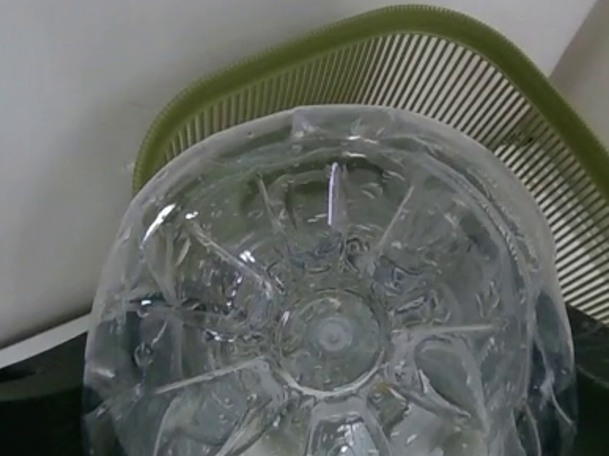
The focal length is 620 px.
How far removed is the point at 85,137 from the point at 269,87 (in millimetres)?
124

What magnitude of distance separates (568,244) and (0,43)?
13.35 inches

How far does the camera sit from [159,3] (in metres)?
0.328

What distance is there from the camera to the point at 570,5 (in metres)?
0.554

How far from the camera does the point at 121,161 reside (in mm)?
432

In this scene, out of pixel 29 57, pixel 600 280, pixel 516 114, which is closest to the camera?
pixel 29 57

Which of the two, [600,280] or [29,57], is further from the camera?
[600,280]

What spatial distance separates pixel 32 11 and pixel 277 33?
0.477 ft

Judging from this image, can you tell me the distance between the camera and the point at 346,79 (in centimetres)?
39.4

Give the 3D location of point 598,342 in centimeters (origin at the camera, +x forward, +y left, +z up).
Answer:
(8.2, -4.1, -1.6)

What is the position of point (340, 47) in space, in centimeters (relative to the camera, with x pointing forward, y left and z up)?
(35.6, -2.1, 10.6)

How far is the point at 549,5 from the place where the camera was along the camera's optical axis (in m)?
0.534

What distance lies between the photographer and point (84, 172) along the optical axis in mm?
424

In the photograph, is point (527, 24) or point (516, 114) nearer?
point (516, 114)

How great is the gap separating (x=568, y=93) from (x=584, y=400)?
2.303 ft

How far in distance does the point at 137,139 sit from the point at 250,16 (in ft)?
0.377

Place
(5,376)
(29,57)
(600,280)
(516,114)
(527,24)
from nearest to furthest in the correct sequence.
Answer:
1. (5,376)
2. (29,57)
3. (600,280)
4. (516,114)
5. (527,24)

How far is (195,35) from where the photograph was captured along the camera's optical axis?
0.360 metres

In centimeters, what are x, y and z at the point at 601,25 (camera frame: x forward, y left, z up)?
(59.7, -31.0, 21.1)

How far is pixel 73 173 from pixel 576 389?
0.401 m

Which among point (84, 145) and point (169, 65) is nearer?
point (169, 65)

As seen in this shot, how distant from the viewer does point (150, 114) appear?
40.2cm

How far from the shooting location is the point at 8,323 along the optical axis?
1.803 feet
